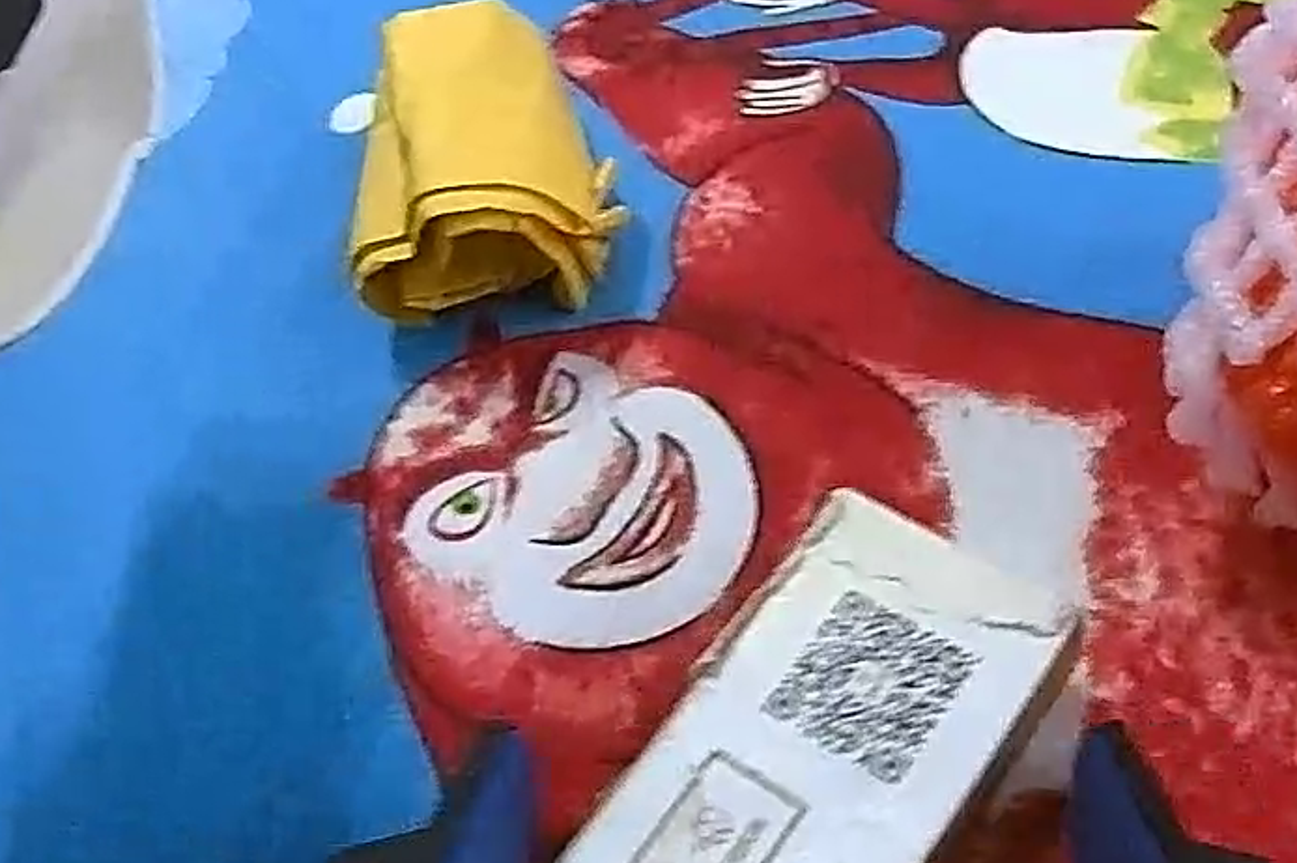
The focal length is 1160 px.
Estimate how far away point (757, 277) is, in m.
0.176
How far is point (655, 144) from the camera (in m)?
0.196
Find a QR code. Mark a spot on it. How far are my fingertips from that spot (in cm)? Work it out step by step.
Where the fingertips would meet: at (807, 785), depth ≈ 12.9 cm
QR code: at (873, 688), depth ≈ 11.8 cm
Ahead = object depth - fingertip depth = 11.8 - 12.9 = -1.1 cm
Right of the fingertips ≈ 0.7 cm
Down from the fingertips ≈ -1.4 cm
Straight-line distance = √(ahead² + right² + down²) = √((-1.1)² + 0.7² + (-1.4)²) = 1.9 cm
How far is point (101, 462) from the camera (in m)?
0.167
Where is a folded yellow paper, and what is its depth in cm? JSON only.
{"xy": [464, 185], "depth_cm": 15.4}
